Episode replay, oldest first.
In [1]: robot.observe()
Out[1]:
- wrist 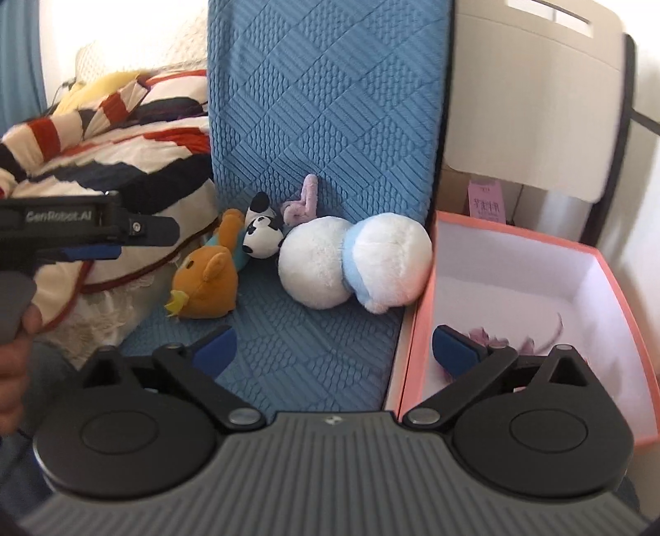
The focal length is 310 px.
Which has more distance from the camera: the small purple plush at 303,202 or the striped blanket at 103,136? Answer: striped blanket
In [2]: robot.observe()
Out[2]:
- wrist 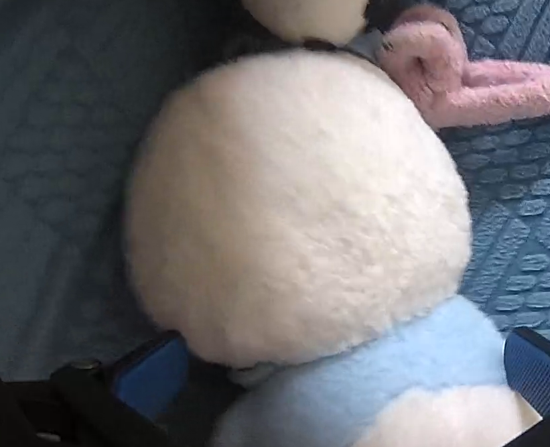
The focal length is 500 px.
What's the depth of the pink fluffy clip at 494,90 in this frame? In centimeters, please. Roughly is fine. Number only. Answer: 18
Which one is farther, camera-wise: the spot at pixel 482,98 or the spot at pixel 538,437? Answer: spot at pixel 482,98
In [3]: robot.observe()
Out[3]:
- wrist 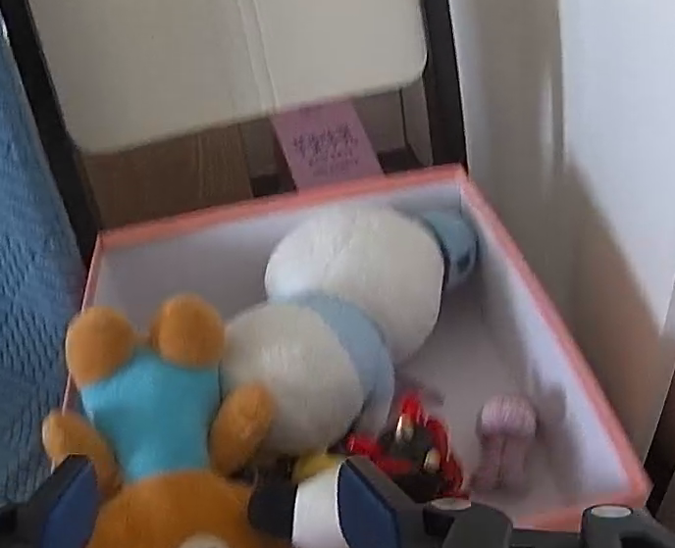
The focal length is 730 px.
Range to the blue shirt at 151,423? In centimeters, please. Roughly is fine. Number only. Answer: 38
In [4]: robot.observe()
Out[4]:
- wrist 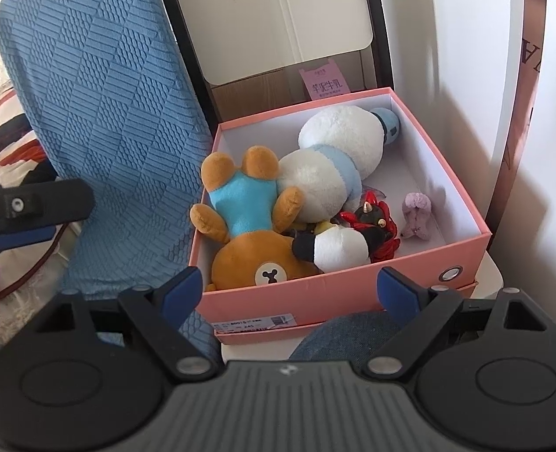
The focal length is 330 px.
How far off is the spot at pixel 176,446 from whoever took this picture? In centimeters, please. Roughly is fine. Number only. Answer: 4
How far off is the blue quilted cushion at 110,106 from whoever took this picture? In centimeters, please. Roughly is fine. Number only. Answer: 46
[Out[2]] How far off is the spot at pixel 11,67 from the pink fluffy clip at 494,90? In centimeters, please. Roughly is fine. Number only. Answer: 18
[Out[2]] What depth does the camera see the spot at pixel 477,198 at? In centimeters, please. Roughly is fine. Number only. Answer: 21
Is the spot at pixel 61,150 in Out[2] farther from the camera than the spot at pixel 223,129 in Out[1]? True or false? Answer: false
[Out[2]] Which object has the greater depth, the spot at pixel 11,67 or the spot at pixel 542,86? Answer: spot at pixel 542,86
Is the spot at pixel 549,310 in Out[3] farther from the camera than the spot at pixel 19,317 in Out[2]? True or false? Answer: true
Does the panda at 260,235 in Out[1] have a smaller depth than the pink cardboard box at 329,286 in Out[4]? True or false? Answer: false
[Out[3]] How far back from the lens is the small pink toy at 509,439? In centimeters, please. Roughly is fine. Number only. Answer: 45
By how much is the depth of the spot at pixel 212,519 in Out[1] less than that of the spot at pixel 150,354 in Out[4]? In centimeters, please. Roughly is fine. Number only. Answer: 4
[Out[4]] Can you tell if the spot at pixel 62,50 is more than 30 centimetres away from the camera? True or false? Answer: true
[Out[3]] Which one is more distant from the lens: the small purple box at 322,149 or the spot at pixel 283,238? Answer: small purple box at 322,149
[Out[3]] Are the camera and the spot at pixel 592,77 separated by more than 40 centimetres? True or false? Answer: true
